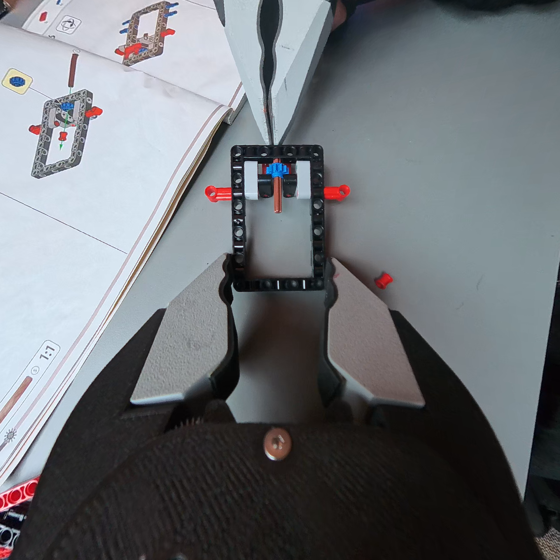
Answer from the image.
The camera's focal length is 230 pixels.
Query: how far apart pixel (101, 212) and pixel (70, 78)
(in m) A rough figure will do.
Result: 0.11 m
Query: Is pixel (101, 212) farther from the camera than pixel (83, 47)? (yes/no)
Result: no
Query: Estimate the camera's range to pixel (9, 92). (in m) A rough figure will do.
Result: 0.16 m
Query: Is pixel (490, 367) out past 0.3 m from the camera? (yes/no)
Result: no
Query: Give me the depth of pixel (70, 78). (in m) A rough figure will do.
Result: 0.17 m
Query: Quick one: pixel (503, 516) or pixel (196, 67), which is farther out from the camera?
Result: pixel (196, 67)
